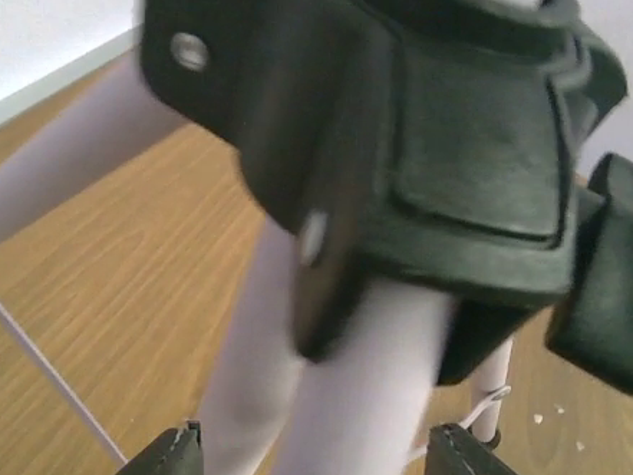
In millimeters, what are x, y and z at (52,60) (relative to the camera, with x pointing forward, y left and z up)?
(459, 216, 144)

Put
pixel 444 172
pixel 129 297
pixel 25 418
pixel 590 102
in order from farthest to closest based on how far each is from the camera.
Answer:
1. pixel 129 297
2. pixel 25 418
3. pixel 590 102
4. pixel 444 172

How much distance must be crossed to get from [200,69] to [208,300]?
0.298 meters

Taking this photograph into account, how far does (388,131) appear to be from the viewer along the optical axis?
46mm

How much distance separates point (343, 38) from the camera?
5.2 cm

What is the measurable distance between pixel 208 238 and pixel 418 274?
35.8cm

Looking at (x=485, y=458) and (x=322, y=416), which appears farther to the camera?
(x=485, y=458)

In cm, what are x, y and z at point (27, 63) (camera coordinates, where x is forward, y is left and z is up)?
(43.3, 22.3, 13.4)

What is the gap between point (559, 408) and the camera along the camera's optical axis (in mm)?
386

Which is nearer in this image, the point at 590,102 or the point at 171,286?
the point at 590,102

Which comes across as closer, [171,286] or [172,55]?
[172,55]

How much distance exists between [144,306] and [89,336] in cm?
3.7

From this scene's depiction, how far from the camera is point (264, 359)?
9.7 centimetres

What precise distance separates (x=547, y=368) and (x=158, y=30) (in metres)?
0.406

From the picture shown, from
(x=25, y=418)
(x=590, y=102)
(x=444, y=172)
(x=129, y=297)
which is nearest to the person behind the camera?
(x=444, y=172)

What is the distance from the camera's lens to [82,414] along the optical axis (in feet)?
0.906

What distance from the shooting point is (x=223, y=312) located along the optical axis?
1.161 feet

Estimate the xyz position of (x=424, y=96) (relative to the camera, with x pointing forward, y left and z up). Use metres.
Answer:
(0.048, -0.009, 0.012)

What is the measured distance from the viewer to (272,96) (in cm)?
6.1

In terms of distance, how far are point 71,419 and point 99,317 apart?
64mm

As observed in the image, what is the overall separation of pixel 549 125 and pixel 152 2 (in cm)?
4.7

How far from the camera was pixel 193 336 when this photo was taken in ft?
1.100

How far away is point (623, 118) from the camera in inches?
24.59
